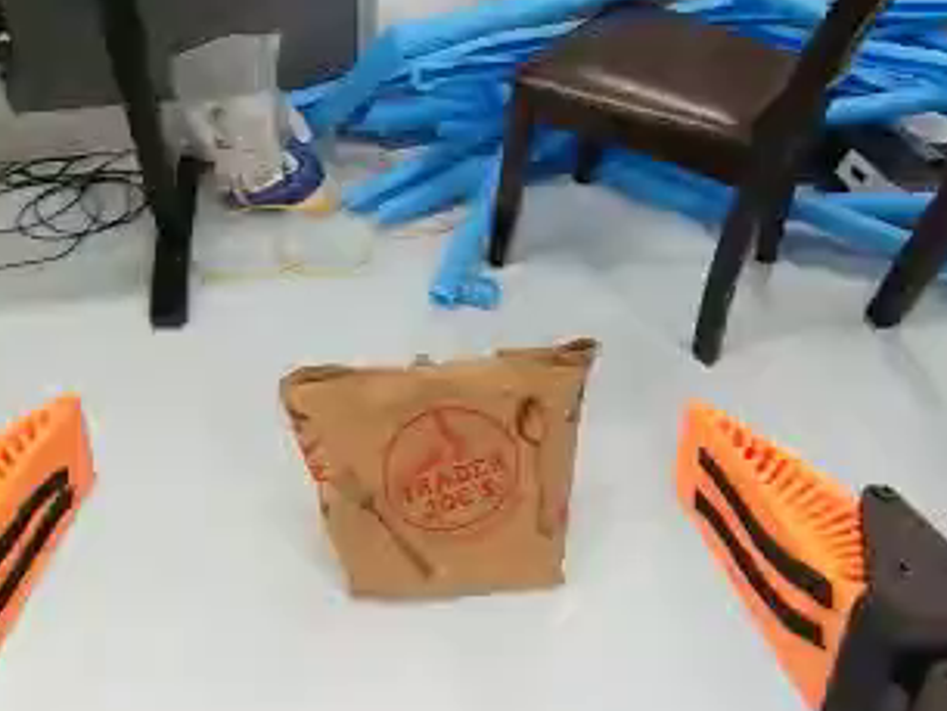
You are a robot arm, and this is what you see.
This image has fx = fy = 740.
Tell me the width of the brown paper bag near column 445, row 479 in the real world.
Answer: Around 332 mm
